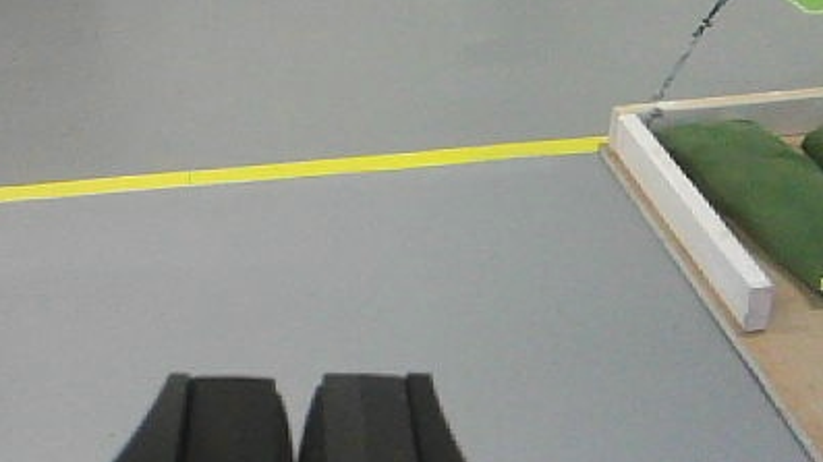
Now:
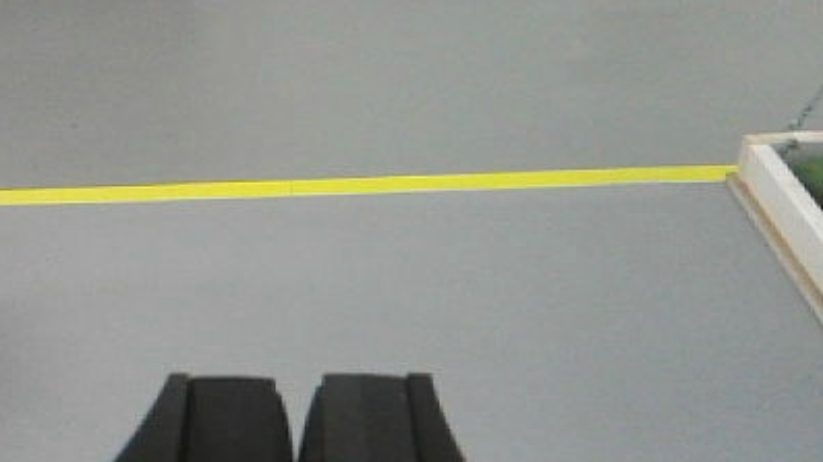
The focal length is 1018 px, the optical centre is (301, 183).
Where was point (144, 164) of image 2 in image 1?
[41, 163]
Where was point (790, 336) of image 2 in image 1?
[658, 290]
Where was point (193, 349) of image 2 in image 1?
[100, 341]
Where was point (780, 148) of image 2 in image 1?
[645, 117]
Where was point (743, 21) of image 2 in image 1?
[615, 2]
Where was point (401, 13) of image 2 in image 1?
[293, 6]
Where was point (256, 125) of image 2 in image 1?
[152, 120]
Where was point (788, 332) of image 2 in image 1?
[656, 286]
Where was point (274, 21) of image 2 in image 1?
[169, 19]
